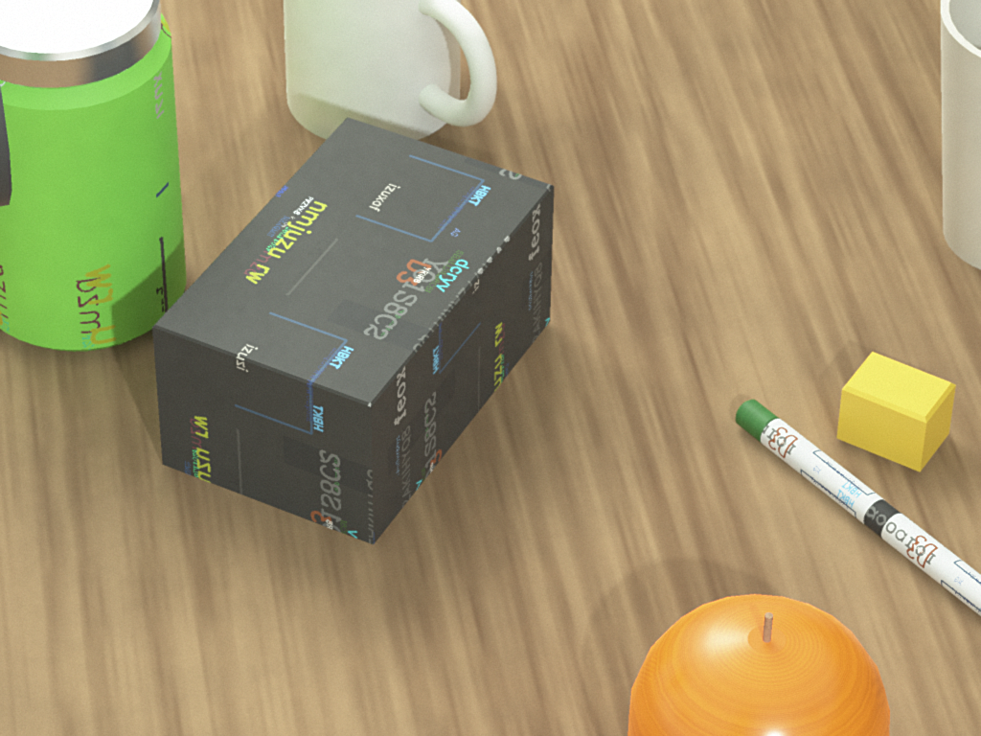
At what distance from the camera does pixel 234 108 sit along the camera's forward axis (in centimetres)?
129.8

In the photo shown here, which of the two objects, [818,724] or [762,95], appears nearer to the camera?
[818,724]

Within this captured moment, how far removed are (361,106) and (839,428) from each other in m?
0.237

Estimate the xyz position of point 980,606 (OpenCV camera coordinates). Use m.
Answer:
(0.160, 0.078, 1.088)

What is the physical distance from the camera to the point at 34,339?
118.0 centimetres

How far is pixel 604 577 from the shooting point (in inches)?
43.57

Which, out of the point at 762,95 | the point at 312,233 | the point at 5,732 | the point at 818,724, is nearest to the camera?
the point at 818,724

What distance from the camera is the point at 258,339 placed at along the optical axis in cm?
109.7

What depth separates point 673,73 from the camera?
1.318 m

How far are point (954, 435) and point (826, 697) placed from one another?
0.683 feet

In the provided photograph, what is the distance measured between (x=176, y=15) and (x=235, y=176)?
10.9 centimetres

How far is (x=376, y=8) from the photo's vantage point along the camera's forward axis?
4.059ft

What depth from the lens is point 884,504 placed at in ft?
3.672

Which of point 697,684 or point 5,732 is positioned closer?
point 697,684

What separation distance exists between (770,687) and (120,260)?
31.0 cm

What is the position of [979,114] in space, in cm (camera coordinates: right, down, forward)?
(17.3, -9.0, 117.8)

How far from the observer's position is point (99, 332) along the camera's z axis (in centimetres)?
117.7
